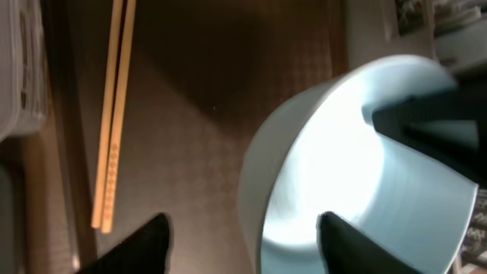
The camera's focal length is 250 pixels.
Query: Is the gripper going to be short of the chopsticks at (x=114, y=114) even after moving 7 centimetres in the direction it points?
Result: yes
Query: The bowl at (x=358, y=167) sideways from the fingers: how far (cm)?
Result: 7.1 centimetres right
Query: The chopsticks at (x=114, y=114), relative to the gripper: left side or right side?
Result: left
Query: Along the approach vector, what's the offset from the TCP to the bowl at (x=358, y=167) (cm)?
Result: about 5.8 centimetres
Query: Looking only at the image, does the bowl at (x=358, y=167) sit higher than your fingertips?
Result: yes
